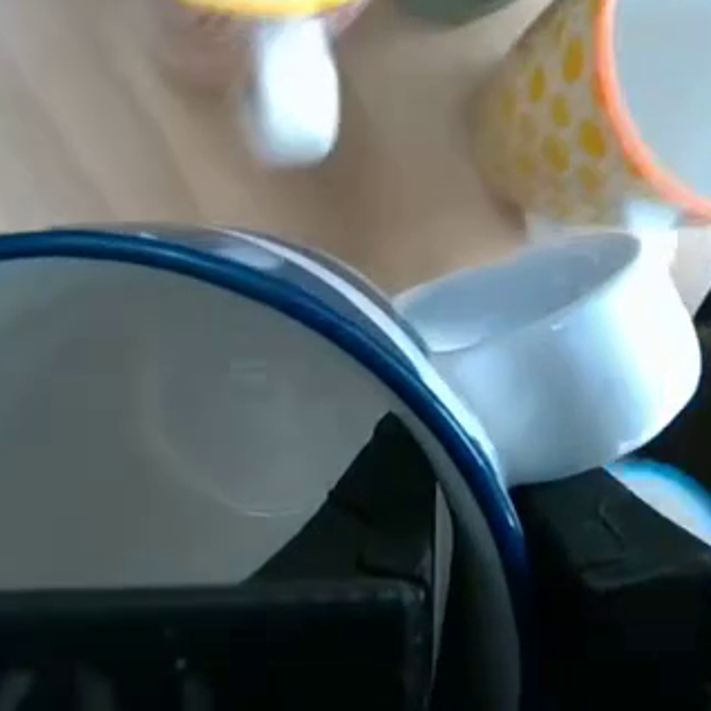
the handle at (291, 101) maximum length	3cm
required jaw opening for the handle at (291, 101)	2cm
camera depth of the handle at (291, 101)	17cm
